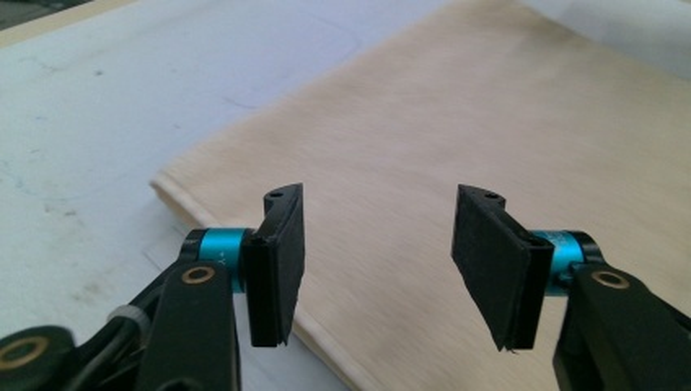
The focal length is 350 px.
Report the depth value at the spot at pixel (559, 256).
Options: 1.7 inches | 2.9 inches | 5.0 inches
2.9 inches
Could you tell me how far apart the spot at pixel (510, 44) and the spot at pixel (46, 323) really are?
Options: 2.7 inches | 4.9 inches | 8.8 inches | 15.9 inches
15.9 inches
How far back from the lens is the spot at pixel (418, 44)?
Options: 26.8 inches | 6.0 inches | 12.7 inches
12.7 inches
